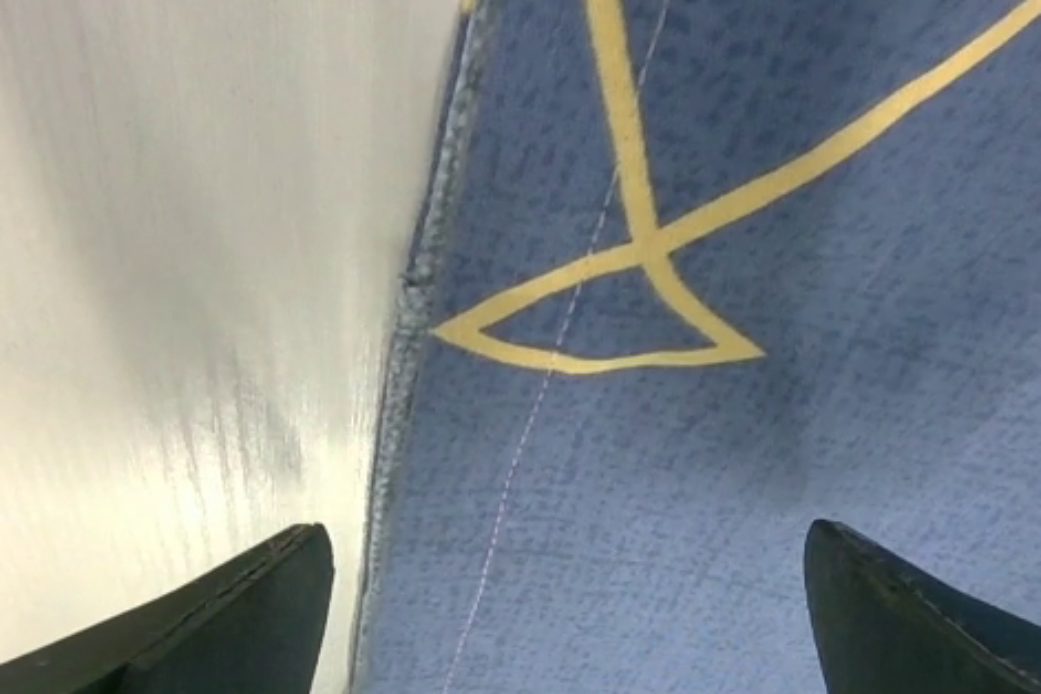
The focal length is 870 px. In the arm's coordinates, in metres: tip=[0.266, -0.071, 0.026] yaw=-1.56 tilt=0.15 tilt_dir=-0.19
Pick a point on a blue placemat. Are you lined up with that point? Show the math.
Blue placemat: at (902, 345)
Where the gripper would land: (563, 496)
Error right in the picture ≈ 0.054 m
Error up in the picture ≈ 0.033 m
Picture right, in the arm's axes = (cos(yaw), sin(yaw)) = (cos(-1.56), sin(-1.56)) = (0.011, -1.000)
Picture up, in the arm's axes = (-sin(yaw), cos(yaw)) = (1.000, 0.011)
Move = error right × picture right + error up × picture up = 0.054 × (0.011, -1.000) + 0.033 × (1.000, 0.011) = (0.034, -0.054) m
New position = tip + move = (0.266, -0.071) + (0.034, -0.054) = (0.300, -0.125) m
Distance to move = √(0.034² + (-0.054)²) = 0.064 m
Lined up (within 0.02 m)? 0.064 ≥ 0.02, so no
